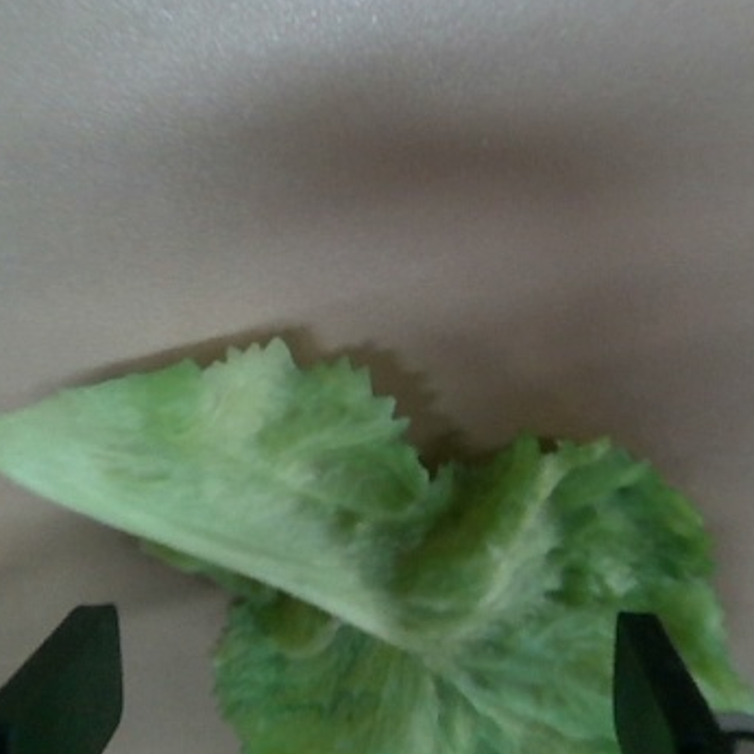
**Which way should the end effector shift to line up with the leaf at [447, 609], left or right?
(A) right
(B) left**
(A) right

